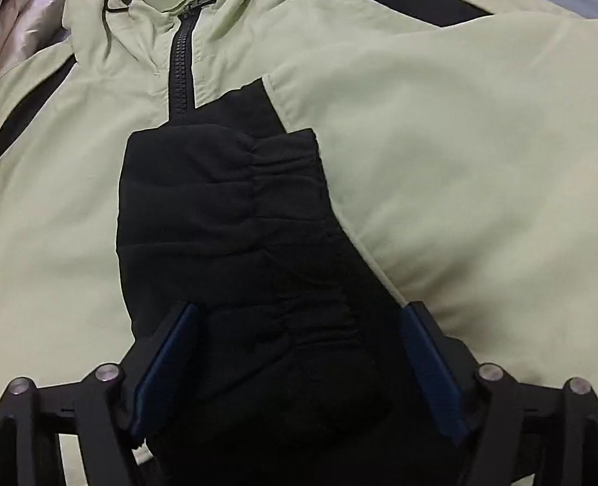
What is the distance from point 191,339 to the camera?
98 millimetres

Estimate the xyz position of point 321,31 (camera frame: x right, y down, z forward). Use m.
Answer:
(0.012, -0.109, 0.151)

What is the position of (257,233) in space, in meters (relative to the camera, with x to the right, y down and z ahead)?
(-0.014, -0.003, 0.112)

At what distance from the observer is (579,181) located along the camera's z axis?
0.103 metres

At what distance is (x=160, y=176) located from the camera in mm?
118

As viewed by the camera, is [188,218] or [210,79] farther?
[210,79]

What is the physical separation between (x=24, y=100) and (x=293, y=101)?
0.227m

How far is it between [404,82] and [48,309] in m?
0.202

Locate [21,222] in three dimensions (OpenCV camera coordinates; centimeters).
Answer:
(-16.7, -0.8, 15.2)

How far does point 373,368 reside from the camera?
3.88 inches

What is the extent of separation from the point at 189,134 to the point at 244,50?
0.230ft

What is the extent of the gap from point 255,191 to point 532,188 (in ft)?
0.353

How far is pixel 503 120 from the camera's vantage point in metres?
0.120

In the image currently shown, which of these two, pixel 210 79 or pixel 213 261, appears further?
pixel 210 79

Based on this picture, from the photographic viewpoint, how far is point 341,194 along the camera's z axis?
12.5 centimetres

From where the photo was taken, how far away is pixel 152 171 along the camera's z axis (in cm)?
11.9

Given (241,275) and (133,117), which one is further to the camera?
(133,117)

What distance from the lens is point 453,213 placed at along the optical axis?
0.375 ft

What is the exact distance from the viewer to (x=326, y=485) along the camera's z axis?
0.095m

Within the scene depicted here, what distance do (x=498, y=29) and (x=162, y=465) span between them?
25.1cm

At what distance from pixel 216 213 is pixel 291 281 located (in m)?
0.034
